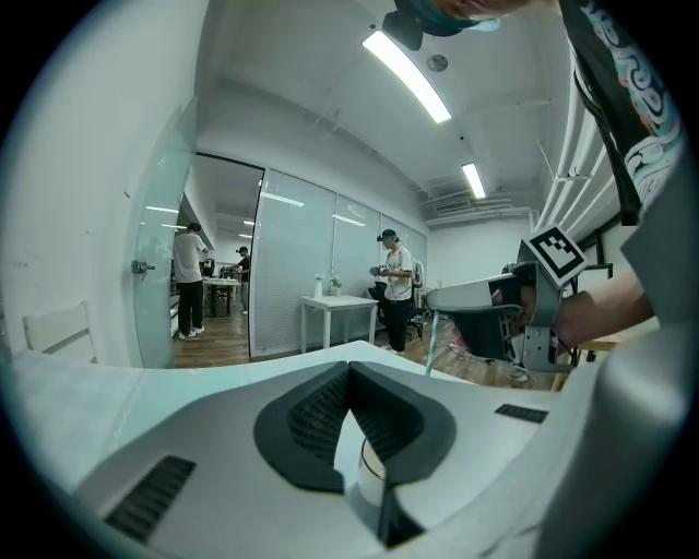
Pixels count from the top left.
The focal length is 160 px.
> The spot at pixel <462, 151> further away than the spot at pixel <236, 161>?
yes
